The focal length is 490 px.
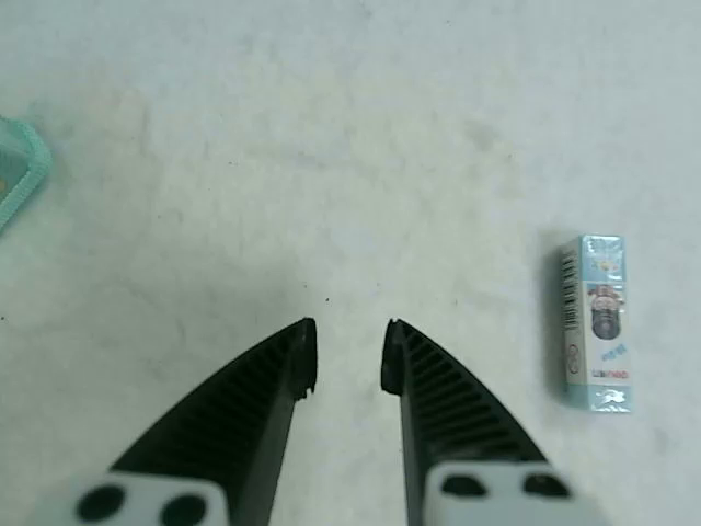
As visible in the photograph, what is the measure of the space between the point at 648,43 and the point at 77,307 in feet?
0.809

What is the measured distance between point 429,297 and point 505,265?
3.1cm

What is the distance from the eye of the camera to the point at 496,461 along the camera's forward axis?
85mm

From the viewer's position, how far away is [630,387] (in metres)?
0.163

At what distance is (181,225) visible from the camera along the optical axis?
0.185 meters

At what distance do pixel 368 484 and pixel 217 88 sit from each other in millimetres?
159

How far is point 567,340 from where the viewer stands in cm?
17.6

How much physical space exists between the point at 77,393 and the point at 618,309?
18.8 centimetres

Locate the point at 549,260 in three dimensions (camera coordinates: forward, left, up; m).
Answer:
(0.185, -0.070, 0.001)

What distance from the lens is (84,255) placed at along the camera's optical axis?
182 millimetres

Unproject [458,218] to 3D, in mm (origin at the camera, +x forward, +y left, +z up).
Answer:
(188, -37, 17)

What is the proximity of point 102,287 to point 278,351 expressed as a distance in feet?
0.322

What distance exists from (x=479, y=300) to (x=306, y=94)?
10.5cm

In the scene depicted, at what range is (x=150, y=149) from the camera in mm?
191

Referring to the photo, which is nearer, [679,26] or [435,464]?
[435,464]

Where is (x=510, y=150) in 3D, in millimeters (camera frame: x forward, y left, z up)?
(193, -58, 44)

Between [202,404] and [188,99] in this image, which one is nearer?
[202,404]

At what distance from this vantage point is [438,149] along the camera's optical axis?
0.633 feet

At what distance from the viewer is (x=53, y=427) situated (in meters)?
0.170

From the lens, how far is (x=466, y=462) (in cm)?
8.4
